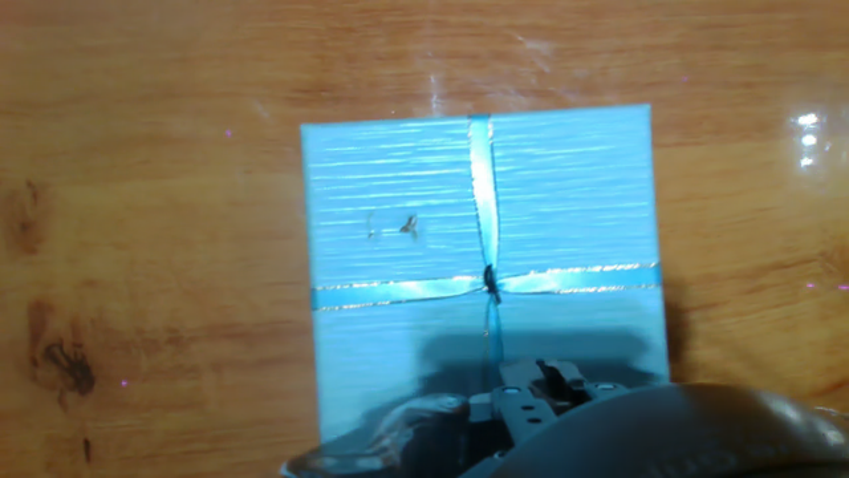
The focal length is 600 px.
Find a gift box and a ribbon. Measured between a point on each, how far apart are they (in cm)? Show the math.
Gift box: at (484, 259), depth ≈ 25.5 cm
Ribbon: at (620, 276), depth ≈ 25.4 cm
Offset in the image plane ≈ 5.8 cm
Depth offset = 25.5 - 25.4 = 0.1 cm
Distance = √(offset in the image plane² + depth offset²) = √(5.8² + 0.1²) = 5.8 cm
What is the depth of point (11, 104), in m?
0.340
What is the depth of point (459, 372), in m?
0.256
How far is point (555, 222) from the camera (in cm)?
25.6
